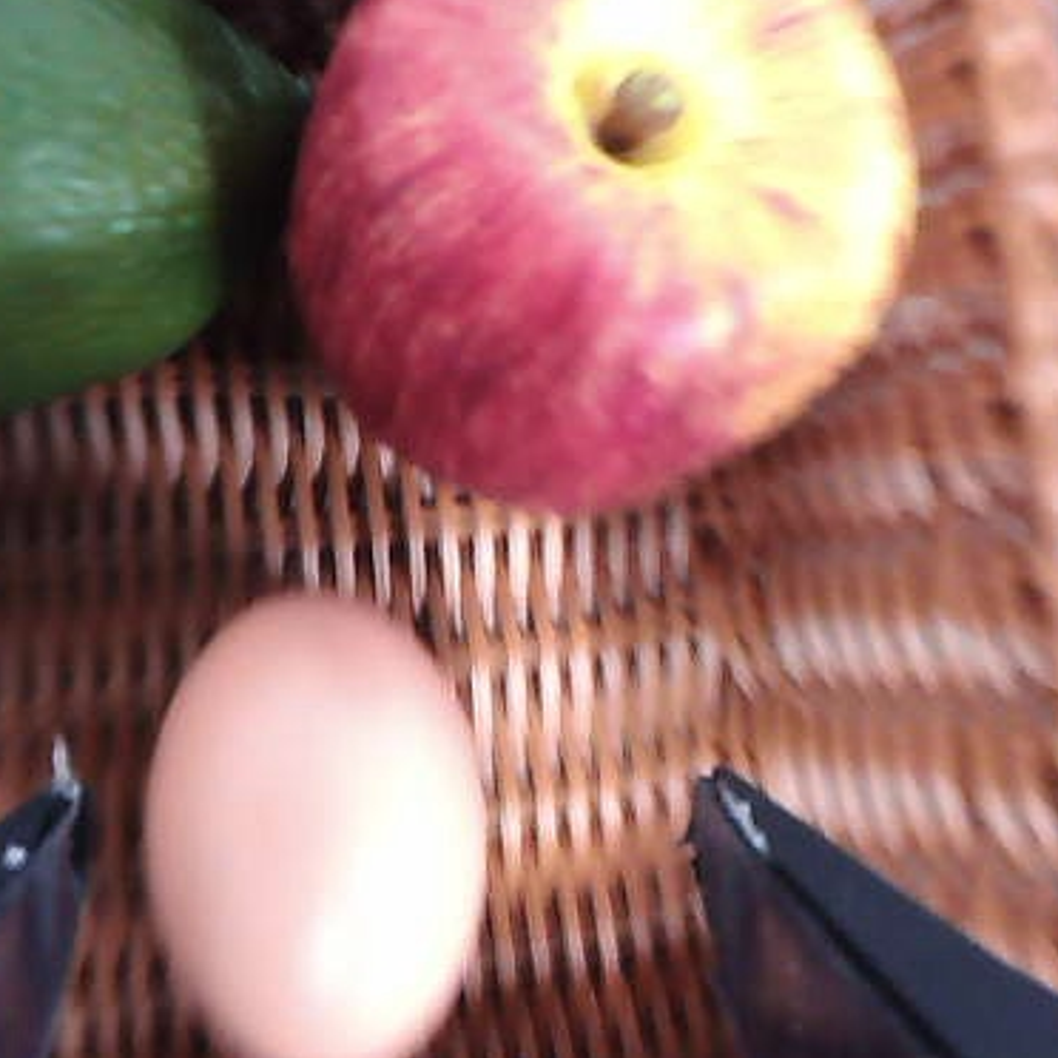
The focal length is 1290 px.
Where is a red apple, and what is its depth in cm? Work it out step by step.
Location: (607, 180)
Edge pixels: (315, 101), (890, 293)
Apparent size = √((890 − 315)² + (293 − 101)²) = 606 px
Actual size ≈ 6.6 cm
Depth = focal length × actual size / apparent size = 1290 × 6.6 / 606 = 14.0 cm
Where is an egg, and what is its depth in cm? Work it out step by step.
Location: (317, 792)
Edge pixels: (146, 847), (484, 847)
Apparent size = 484 − 146 = 338 px
Actual size ≈ 4.3 cm
Depth = focal length × actual size / apparent size = 1290 × 4.3 / 338 = 16.4 cm
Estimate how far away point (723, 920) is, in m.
0.12
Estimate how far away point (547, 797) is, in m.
0.20
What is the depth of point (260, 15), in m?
0.19
